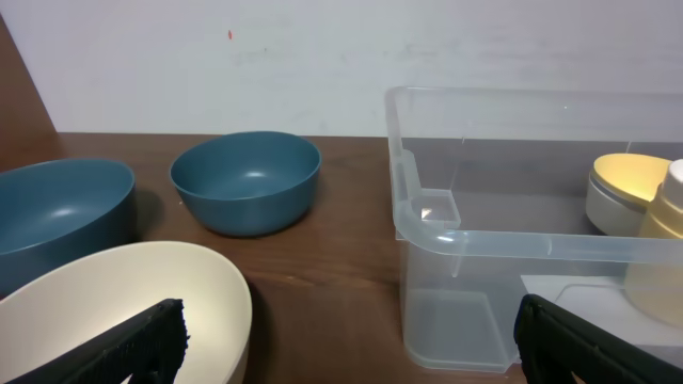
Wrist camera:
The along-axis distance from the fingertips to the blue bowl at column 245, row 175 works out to 36.4 cm.
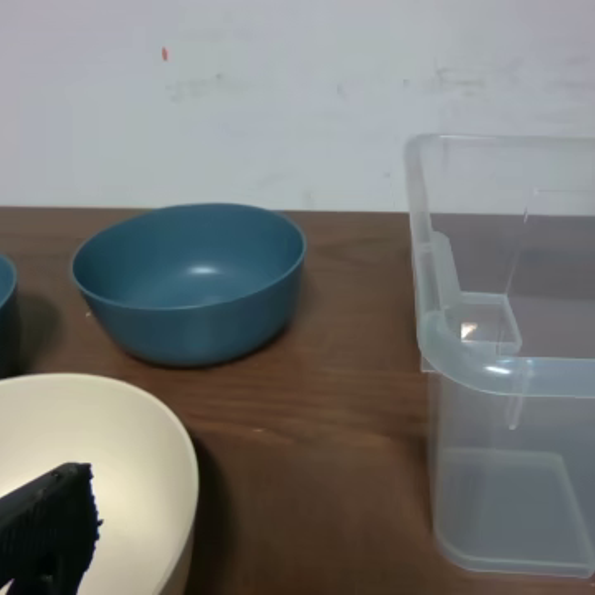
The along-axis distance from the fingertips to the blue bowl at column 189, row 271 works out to 36.4 cm.
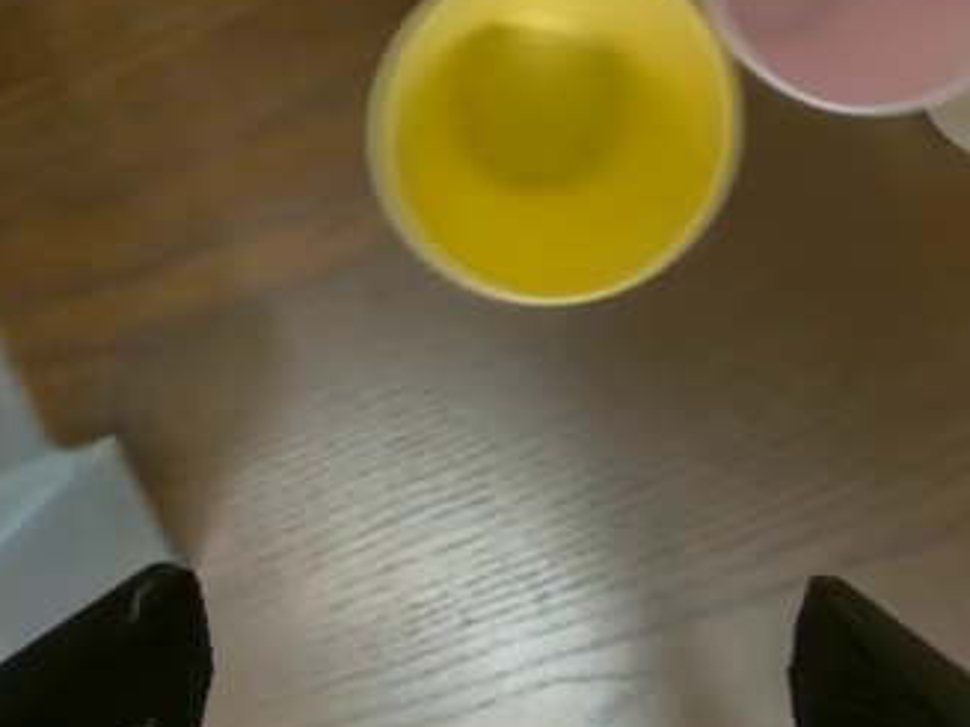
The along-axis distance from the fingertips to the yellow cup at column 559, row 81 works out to 21.1 cm.
